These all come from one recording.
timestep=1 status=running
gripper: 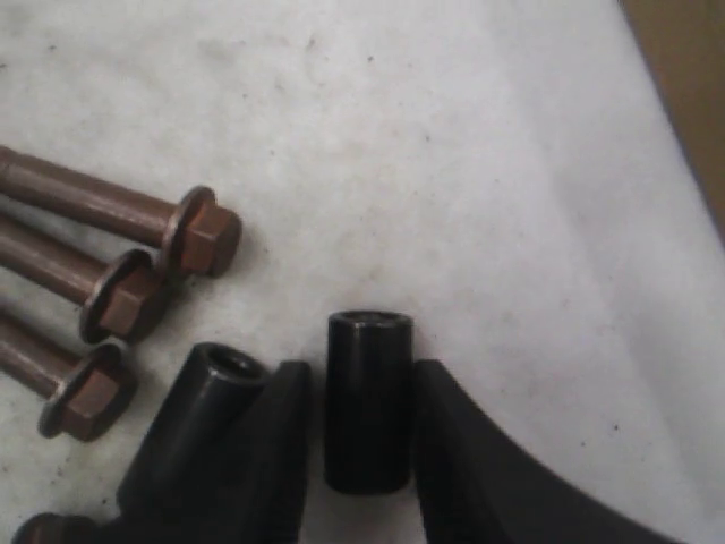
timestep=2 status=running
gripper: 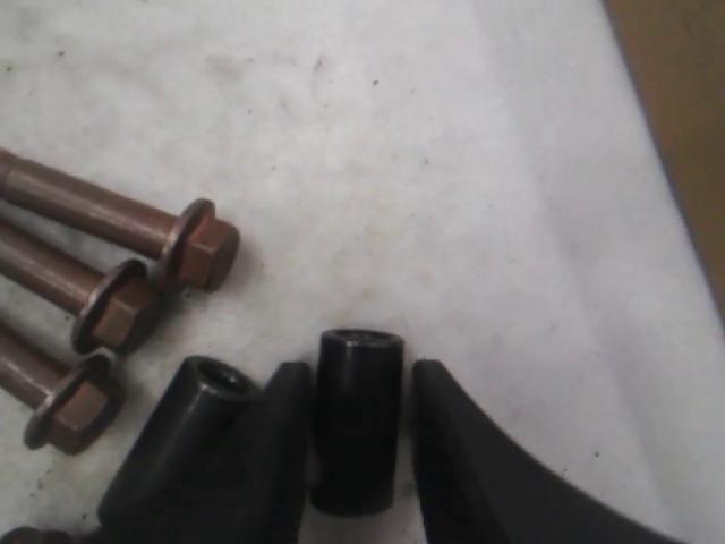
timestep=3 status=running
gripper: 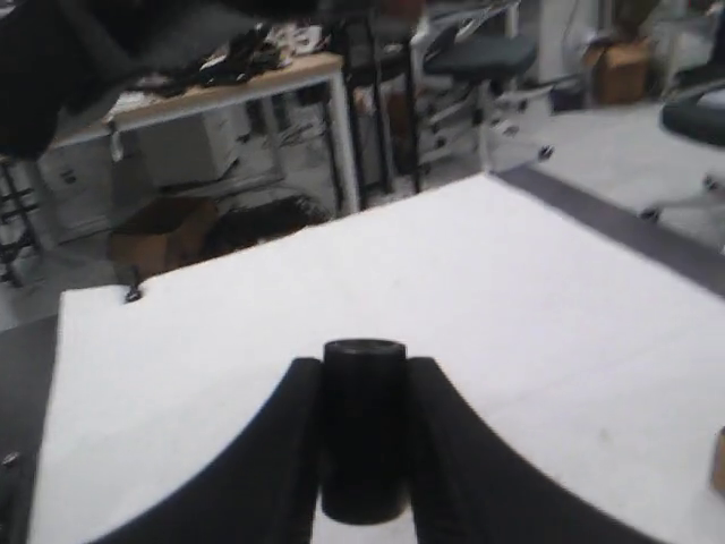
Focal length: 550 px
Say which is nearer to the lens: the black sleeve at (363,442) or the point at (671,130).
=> The black sleeve at (363,442).
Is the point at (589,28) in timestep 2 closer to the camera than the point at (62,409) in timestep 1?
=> No.
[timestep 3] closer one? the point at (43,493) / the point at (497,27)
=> The point at (43,493).
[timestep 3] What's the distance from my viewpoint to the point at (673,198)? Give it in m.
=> 2.118 m.
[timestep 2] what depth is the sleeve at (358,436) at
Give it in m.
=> 0.109 m.
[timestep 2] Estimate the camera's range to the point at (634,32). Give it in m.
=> 0.119 m.
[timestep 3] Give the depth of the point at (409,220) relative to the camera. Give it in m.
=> 0.765 m.
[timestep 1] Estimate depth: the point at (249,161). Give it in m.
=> 0.120 m.
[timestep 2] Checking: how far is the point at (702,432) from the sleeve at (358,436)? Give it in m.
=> 0.083 m.
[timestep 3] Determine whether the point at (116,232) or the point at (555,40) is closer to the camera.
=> The point at (116,232).
